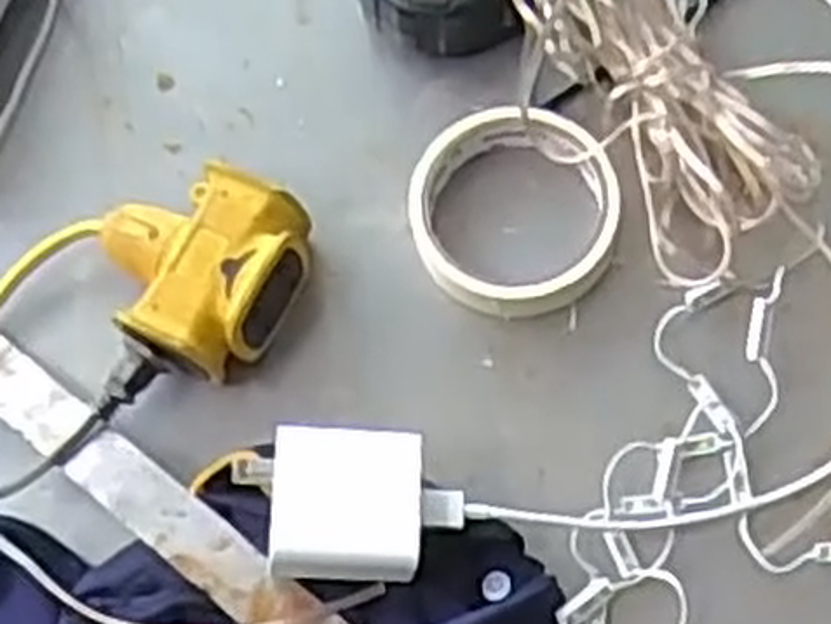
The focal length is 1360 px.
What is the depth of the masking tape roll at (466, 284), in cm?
58.9
